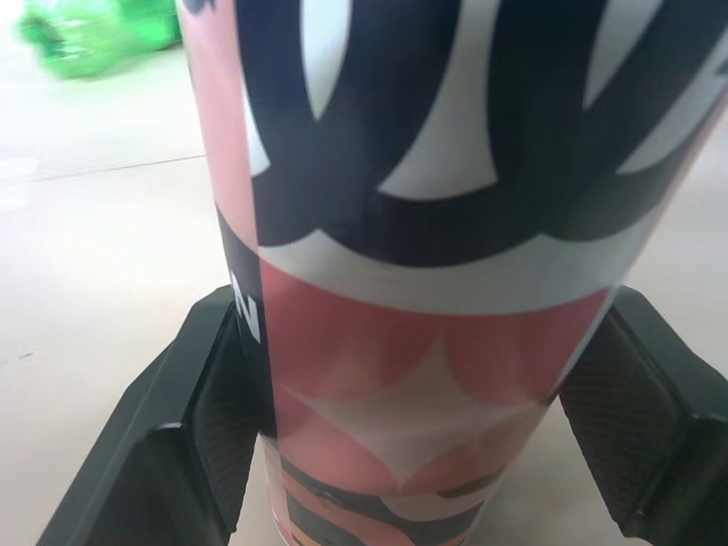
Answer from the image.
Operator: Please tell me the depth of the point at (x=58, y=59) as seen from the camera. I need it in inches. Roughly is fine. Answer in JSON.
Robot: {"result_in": 13}
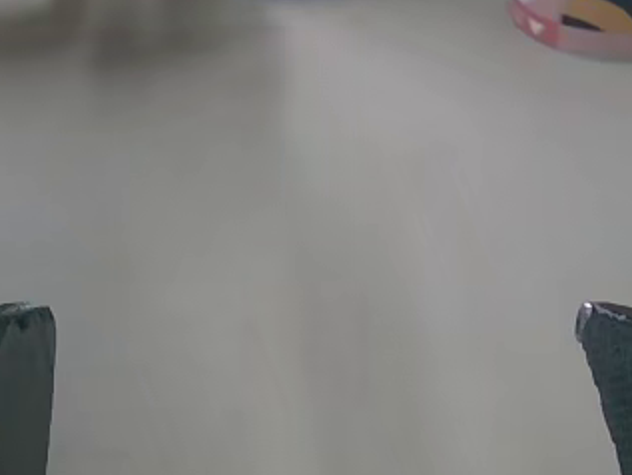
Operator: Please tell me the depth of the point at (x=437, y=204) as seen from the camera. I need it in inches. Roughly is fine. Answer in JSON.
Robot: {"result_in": 8}
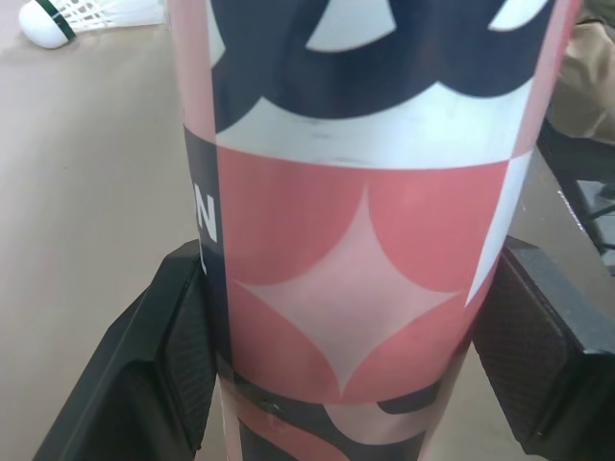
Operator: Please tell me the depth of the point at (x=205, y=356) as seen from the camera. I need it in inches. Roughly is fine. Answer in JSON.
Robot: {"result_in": 3}
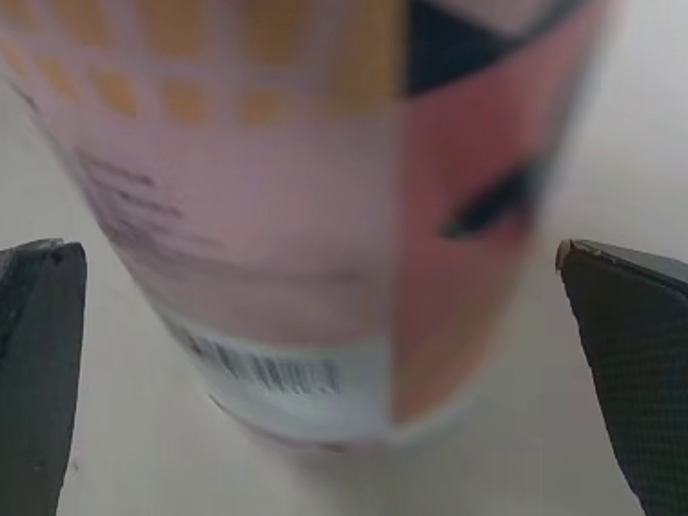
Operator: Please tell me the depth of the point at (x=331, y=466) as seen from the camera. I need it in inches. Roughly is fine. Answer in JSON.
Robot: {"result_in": 5}
